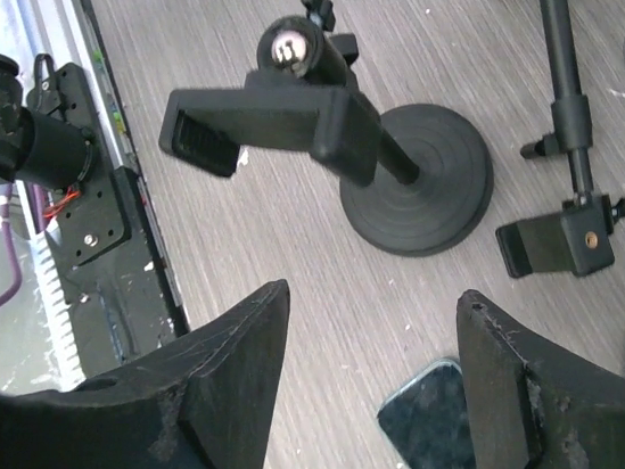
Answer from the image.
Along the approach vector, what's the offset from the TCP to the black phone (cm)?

Looks like 3.8 centimeters.

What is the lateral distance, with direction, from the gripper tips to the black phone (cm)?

My estimate is 3.1 centimeters to the right.

